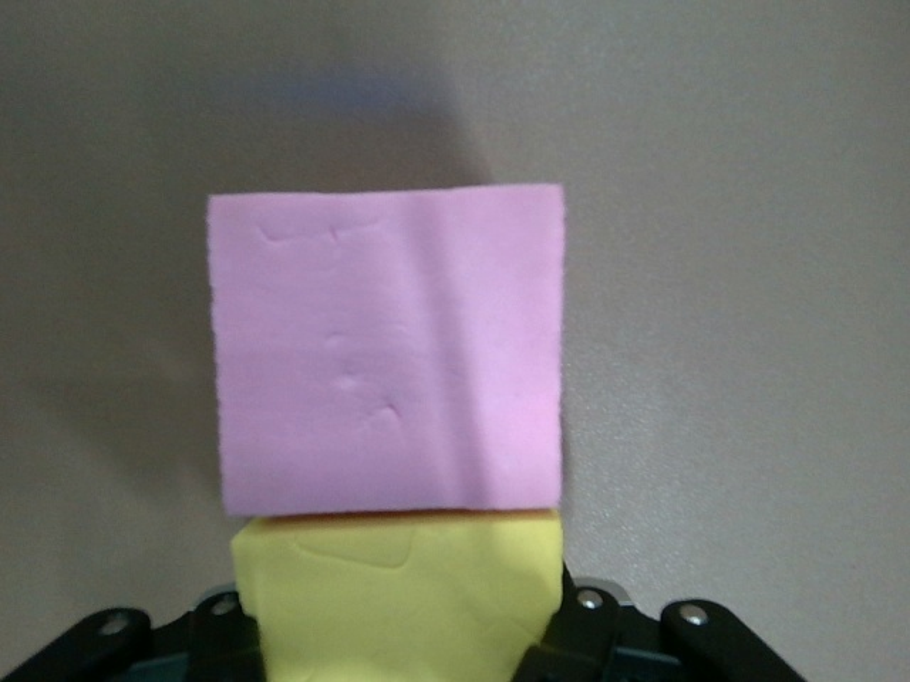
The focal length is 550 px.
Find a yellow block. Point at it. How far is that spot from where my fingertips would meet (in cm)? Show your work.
Where the fingertips would meet: pixel (422, 543), depth ≈ 16.4 cm
Yellow block: pixel (441, 596), depth ≈ 10.3 cm
Ahead = object depth - fingertip depth = 10.3 - 16.4 = -6.1 cm
Right of the fingertips ≈ 0.8 cm
Down from the fingertips ≈ -1.2 cm
Distance = √(ahead² + right² + down²) = √((-6.1)² + 0.8² + (-1.2)²) = 6.3 cm
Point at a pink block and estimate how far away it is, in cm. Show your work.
Pixel: (387, 320)
Opposite edges: (216, 356), (559, 345)
Span in the image = √((559 - 216)² + (356 - 345)²) = 343 px
Real span ≈ 6.0 cm
Distance = focal length · real span / span in the image = 550 · 6.0 / 343 = 9.6 cm
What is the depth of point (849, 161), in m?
0.152
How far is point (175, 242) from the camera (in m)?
0.150
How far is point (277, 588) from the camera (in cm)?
10.2
